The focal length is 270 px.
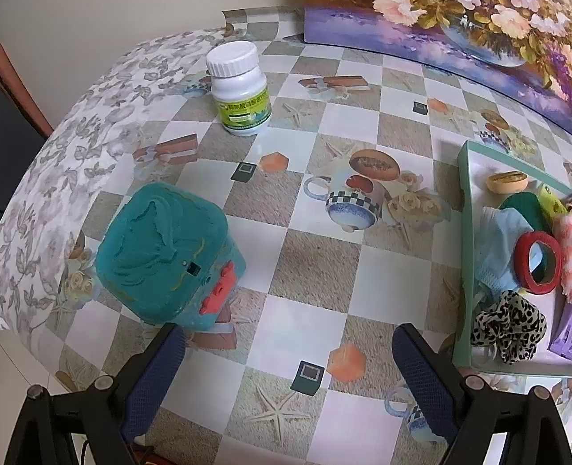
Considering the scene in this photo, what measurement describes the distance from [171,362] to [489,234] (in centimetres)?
24.5

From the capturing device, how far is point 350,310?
208 millimetres

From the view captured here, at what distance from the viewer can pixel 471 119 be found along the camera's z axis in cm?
29.4

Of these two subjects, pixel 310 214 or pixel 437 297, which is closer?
pixel 437 297

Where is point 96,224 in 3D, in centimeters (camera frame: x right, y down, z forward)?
(-22.8, -1.4, 27.1)

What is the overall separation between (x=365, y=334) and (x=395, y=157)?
187mm

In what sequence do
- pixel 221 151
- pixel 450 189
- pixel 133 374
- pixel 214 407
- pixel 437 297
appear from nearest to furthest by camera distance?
pixel 133 374
pixel 214 407
pixel 437 297
pixel 450 189
pixel 221 151

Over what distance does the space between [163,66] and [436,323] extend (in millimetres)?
596

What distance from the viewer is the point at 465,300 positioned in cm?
18.2

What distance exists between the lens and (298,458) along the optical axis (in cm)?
15.7

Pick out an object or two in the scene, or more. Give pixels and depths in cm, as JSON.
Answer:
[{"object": "red clasp", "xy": [218, 289], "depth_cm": 18.0}, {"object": "tray", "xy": [466, 230], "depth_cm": 21.2}, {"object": "white pill bottle", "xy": [239, 88], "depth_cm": 23.9}]

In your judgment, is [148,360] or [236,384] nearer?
[148,360]

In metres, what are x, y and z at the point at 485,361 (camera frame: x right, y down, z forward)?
(0.172, 0.108, 0.168)

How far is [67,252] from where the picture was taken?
25.9 cm

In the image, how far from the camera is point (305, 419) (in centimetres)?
17.2

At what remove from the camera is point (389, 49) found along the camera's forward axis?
0.364m

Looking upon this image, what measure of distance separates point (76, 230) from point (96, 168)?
99 mm

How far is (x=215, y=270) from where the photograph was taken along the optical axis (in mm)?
164
